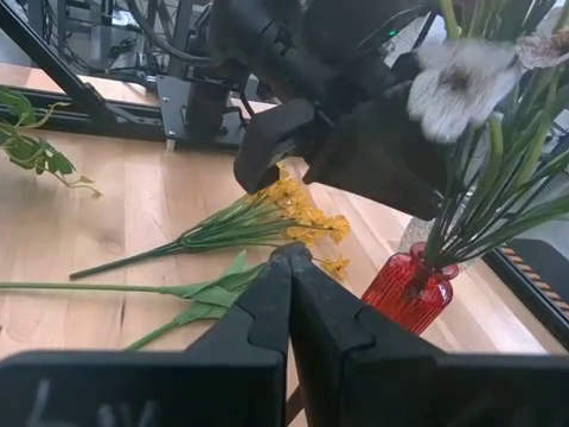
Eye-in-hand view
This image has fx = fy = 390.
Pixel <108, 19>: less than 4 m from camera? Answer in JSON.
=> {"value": true}
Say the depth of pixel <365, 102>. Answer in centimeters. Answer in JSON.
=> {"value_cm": 23.4}
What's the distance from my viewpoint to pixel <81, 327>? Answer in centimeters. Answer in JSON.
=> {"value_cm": 28.6}
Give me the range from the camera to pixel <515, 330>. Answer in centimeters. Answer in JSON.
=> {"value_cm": 46.3}
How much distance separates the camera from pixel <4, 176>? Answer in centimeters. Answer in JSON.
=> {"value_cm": 38.0}
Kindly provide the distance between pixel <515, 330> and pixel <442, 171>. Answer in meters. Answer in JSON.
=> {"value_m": 0.322}
